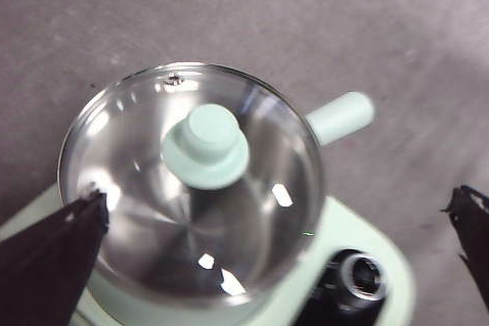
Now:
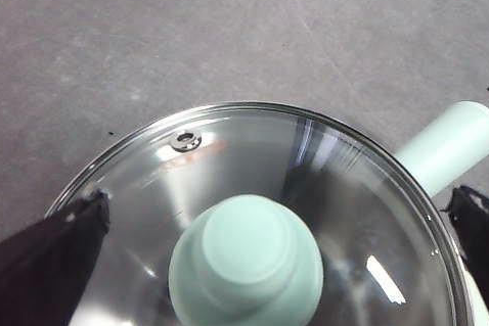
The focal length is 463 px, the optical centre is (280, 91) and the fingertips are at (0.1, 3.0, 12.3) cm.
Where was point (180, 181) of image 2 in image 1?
[167, 105]
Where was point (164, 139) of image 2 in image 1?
[160, 77]
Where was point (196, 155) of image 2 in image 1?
[179, 92]
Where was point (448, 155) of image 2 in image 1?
[337, 122]
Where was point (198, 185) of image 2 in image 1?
[177, 109]
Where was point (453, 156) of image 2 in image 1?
[340, 123]
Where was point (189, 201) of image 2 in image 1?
[172, 120]
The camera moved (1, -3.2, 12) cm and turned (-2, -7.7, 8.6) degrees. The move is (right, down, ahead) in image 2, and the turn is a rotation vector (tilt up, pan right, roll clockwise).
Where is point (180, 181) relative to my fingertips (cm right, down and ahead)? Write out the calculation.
Match in image 1: (167, 105)
Lens distortion: small
With the camera's turn undone = (167, 105) rotated by (2, 7.7, -8.6) degrees = (233, 100)
Parallax in y = 100 − 181 = -81 px
Pixels from centre = 100 − 91 = 9 px
Depth = (focal length × move down − pixels from centre × move ahead) / parallax = (463 × (-3.2) − 9 × 12) / (-81) = (-1481.6 − 108) / (-81) = -1589.6 / (-81) = 19.6 cm
Right of the camera = (x − centre x) × depth / focal length = (180 − 280) × 19.6 / 463 = -4.2 cm
Down from the camera = (y − centre y) × depth / focal length = (181 − 91) × 19.6 / 463 = 3.8 cm
From the fingertips = (right, down, depth) − fingertips = (-4.2, 3.8, 19.6) − (0.1, 3.0, 12.3) = (-4.3, 0.8, 7.3) cm
Would the fingertips close on that exact spot? no
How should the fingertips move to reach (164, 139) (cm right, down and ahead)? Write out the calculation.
Match in image 1: (160, 77)
Lens distortion: small
With the camera's turn undone = (160, 77) rotated by (2, 7.7, -8.6) degrees = (222, 74)
Parallax in y = 74 − 139 = -65 px
Pixels from centre = 74 − 91 = -17 px
Depth = (focal length × move down − pixels from centre × move ahead) / parallax = (463 × (-3.2) − (-17) × 12) / (-65) = (-1481.6 − (-204)) / (-65) = -1277.6 / (-65) = 19.7 cm
Right of the camera = (x − centre x) × depth / focal length = (164 − 280) × 19.7 / 463 = -4.9 cm
Down from the camera = (y − centre y) × depth / focal length = (139 − 91) × 19.7 / 463 = 2.0 cm
From the fingertips = (right, down, depth) − fingertips = (-4.9, 2.0, 19.7) − (0.1, 3.0, 12.3) = (-5.0, -1.0, 7.4) cm
Would the fingertips close on that exact spot? no
